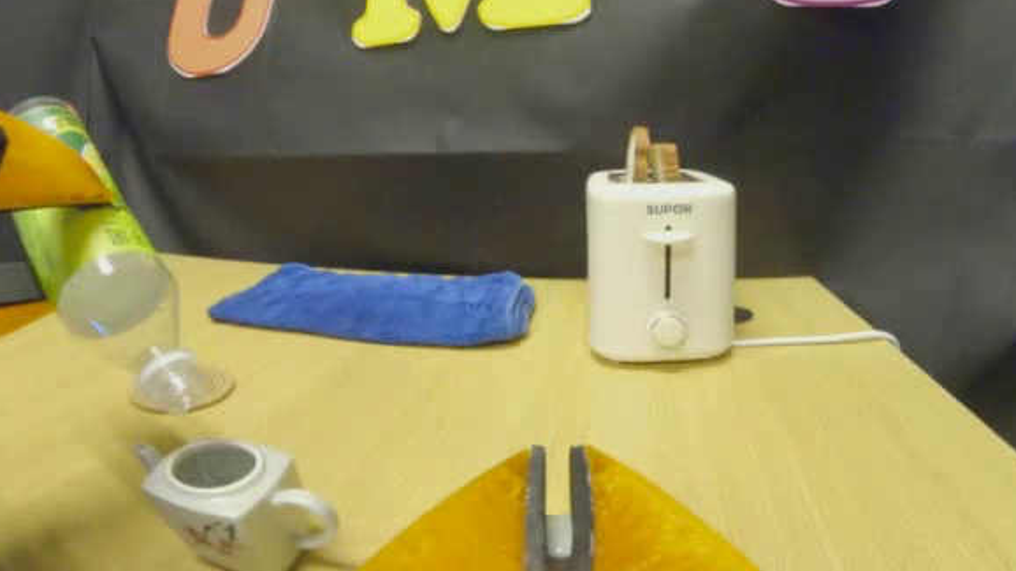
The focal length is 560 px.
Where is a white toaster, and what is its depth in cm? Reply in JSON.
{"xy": [660, 224], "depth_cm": 43.2}
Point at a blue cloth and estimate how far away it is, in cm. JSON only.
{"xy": [362, 308], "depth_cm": 55.2}
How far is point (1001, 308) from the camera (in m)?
0.521
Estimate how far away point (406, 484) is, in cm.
27.4
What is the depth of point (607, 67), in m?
0.648
